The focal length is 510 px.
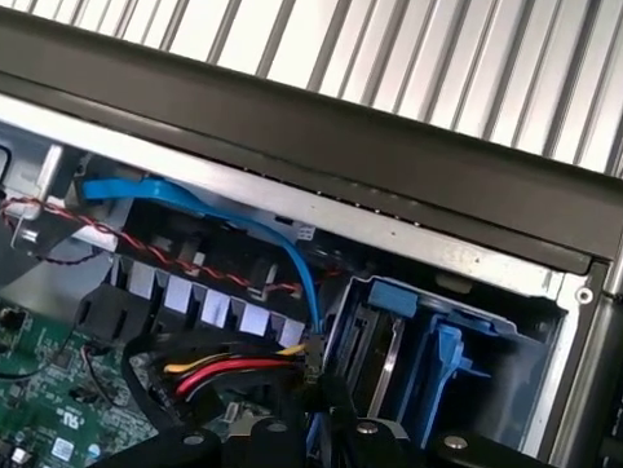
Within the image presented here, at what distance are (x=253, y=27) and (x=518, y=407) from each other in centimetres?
32.0

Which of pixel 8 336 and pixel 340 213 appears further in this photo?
pixel 8 336

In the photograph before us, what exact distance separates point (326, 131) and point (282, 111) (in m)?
0.017

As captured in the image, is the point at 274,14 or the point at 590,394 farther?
the point at 274,14

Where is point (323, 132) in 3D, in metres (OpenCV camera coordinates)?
(0.004, -0.035, 0.179)

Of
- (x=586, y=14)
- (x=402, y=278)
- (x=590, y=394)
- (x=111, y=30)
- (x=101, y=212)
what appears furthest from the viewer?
(x=111, y=30)

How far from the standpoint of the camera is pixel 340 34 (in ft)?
1.252

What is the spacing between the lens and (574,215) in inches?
6.61

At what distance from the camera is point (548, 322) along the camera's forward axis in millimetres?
173

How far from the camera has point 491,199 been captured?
0.559ft

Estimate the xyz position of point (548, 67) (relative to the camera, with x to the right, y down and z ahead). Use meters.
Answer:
(0.163, -0.114, 0.366)

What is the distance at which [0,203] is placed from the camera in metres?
0.265

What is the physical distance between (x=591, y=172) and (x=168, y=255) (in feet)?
0.595

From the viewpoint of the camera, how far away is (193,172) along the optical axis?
0.181 m

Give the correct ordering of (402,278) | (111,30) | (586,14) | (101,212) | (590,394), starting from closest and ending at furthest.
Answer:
1. (402,278)
2. (101,212)
3. (590,394)
4. (586,14)
5. (111,30)

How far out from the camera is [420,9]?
0.380 metres

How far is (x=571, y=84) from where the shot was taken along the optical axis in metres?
0.363

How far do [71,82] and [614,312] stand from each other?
0.330 meters

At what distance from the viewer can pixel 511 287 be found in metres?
0.167

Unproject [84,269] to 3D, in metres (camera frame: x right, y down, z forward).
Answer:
(-0.161, 0.025, 0.347)

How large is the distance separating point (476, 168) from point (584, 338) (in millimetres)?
63

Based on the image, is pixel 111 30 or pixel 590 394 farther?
pixel 111 30

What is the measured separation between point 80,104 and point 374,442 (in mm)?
162
